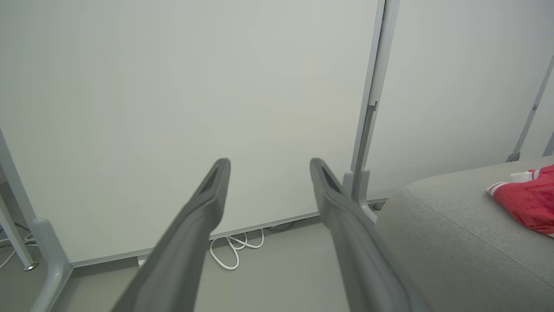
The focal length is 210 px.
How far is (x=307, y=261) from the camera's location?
2.327ft

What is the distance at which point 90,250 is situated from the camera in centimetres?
58.8

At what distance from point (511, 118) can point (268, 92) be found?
133.8cm

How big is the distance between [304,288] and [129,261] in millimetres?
580

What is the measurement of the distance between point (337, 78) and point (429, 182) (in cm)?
38.8

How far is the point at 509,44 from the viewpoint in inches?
33.65

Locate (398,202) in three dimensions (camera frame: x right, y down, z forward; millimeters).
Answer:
(306, 134, 529)

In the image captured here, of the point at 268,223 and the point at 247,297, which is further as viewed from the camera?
the point at 268,223

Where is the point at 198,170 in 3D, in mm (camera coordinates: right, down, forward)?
(-230, 63, 614)

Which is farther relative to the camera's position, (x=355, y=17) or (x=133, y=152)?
(x=355, y=17)

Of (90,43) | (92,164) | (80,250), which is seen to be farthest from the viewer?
(80,250)

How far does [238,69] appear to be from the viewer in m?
0.553

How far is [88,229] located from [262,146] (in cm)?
54.2

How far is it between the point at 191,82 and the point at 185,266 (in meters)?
0.541

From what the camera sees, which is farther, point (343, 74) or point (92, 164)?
point (343, 74)

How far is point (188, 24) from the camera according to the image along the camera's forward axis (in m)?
0.483

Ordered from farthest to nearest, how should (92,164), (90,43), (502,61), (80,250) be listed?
(502,61) > (80,250) > (92,164) > (90,43)

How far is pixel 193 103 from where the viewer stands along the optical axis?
0.547m

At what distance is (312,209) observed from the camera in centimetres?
81.9

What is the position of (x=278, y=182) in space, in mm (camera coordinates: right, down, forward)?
(4, 112, 721)

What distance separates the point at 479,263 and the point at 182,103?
69.8cm

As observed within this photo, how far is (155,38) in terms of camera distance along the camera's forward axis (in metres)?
0.471

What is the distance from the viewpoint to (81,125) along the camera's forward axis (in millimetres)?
480
